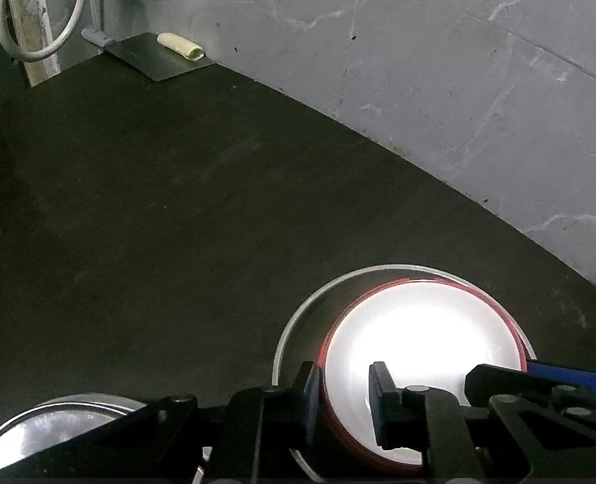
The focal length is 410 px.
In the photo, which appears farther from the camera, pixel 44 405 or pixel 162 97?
pixel 162 97

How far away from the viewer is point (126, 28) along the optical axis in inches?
22.67

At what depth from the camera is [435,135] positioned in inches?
12.58

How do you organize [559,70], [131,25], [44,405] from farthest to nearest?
[131,25]
[559,70]
[44,405]

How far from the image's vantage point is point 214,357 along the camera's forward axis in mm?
222

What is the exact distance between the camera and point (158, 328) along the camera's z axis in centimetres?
23.2

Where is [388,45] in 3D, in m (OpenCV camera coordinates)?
(0.069, -0.163, 0.301)

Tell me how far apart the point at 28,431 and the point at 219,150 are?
0.265 meters

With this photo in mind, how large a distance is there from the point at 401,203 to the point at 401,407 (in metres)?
0.229

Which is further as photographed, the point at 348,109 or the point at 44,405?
the point at 348,109

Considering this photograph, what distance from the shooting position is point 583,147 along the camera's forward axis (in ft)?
0.750

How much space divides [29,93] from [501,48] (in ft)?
1.814

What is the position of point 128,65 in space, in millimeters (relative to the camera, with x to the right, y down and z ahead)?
(-229, -234, 470)

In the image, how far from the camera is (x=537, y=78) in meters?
0.229

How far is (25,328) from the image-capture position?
22.5 centimetres

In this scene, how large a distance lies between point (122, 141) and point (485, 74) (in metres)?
0.318

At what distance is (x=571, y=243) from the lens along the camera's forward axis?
273 millimetres

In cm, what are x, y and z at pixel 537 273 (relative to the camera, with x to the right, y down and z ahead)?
(18.0, 2.2, 27.0)

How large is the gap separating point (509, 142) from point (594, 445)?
0.266m

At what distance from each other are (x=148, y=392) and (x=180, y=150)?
8.54 inches

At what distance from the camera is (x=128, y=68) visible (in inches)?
18.25

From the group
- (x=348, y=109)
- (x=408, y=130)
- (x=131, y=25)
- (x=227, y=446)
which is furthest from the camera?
(x=131, y=25)

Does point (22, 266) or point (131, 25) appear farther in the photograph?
point (131, 25)
